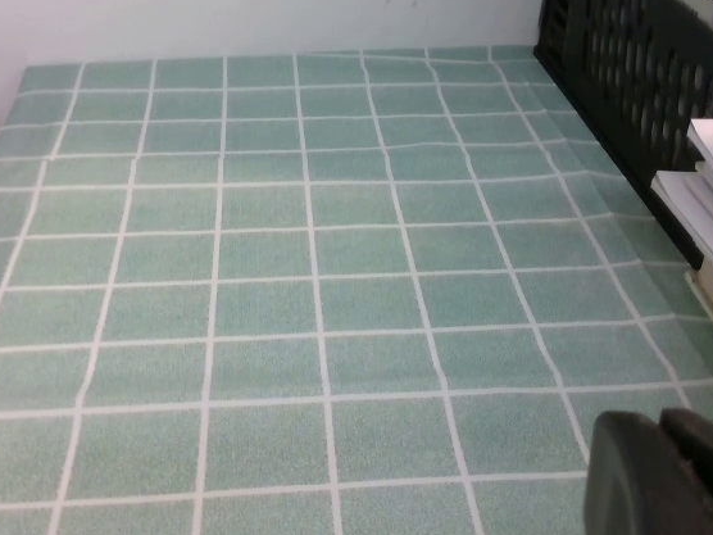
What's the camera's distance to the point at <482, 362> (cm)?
about 34.3 cm
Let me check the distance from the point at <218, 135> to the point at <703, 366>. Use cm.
about 30.8 cm
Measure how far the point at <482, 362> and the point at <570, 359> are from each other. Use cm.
about 3.9 cm
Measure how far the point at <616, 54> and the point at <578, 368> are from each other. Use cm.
about 22.4 cm
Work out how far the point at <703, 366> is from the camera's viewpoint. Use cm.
about 34.4 cm
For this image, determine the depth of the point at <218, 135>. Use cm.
about 49.2 cm
